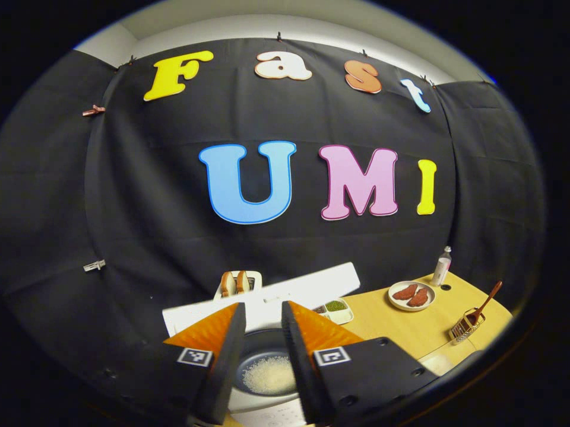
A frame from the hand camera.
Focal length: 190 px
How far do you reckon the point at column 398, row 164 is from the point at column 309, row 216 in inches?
They're about 18.0 inches apart.

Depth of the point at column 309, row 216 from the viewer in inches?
Looks like 25.8 inches.

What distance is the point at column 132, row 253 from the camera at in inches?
The camera is 21.6 inches from the point at column 132, row 253.

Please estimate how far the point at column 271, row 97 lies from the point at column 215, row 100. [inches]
Roughly 7.8 inches.

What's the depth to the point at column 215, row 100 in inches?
I'd estimate 21.0 inches.

